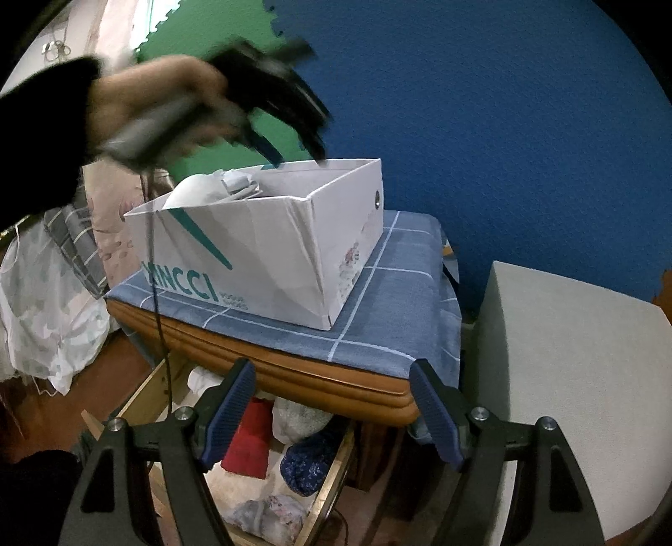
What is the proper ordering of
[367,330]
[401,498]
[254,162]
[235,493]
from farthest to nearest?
1. [254,162]
2. [401,498]
3. [235,493]
4. [367,330]

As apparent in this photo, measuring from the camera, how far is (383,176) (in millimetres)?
480

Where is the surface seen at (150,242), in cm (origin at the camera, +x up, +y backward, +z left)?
(5.6, -24.5, 21.2)

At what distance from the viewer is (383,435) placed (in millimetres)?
250

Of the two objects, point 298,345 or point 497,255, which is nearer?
point 298,345

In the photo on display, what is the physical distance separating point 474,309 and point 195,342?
0.569 m

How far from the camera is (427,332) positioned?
0.208m

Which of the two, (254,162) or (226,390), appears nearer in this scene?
(226,390)

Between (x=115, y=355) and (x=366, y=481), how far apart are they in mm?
1128

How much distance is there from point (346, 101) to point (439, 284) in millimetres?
402

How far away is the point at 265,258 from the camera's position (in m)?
0.191

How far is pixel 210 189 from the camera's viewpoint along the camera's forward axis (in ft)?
1.013

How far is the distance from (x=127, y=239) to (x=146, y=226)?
0.632 metres

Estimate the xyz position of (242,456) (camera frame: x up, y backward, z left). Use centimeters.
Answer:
(-23.1, -28.8, 12.3)

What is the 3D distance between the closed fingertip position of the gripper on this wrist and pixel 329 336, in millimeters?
75

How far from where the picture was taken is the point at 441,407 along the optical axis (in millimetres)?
78

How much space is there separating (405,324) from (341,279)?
6.8cm

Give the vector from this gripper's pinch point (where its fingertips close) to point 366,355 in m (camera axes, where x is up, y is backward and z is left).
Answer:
(-0.011, -0.053, -0.024)

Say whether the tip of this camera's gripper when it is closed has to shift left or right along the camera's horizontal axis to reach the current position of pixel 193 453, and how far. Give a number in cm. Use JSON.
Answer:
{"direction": "left", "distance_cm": 4.3}

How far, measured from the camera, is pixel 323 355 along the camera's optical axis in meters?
0.186

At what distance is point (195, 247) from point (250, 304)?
0.248ft

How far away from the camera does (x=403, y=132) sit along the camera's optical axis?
16.12 inches

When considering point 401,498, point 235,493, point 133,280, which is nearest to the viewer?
point 235,493

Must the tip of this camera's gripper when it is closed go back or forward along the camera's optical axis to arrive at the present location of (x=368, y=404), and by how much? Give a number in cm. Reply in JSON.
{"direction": "forward", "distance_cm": 3.8}

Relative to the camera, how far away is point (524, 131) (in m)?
0.294

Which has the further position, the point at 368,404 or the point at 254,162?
the point at 254,162

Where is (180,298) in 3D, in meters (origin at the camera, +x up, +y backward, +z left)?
(-0.010, -0.270, 0.180)
